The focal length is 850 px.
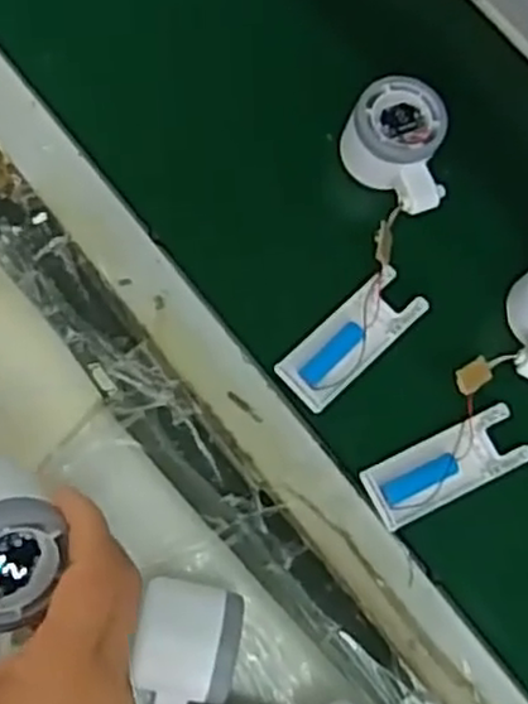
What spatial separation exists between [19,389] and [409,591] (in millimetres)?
263

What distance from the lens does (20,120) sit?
1.804 feet

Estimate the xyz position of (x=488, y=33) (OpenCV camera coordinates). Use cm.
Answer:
(16.4, -23.7, 64.2)

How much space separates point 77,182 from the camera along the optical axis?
54.8cm

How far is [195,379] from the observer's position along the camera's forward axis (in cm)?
53.1

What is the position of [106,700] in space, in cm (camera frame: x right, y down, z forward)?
(-5.8, 12.7, 30.7)

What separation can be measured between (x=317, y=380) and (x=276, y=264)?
0.394 ft

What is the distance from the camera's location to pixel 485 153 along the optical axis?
2.104 ft

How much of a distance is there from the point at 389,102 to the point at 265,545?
11.42 inches

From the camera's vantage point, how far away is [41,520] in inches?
12.84

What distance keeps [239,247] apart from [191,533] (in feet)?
0.752

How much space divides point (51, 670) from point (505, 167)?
19.43 inches

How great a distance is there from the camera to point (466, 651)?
1.699 feet

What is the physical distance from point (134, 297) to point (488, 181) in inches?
11.12

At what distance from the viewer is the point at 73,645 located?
30.3 centimetres

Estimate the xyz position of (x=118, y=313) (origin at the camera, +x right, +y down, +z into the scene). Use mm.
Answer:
(-95, -25, 535)

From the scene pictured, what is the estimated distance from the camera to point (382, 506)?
52.5 centimetres

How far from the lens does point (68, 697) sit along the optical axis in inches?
11.60
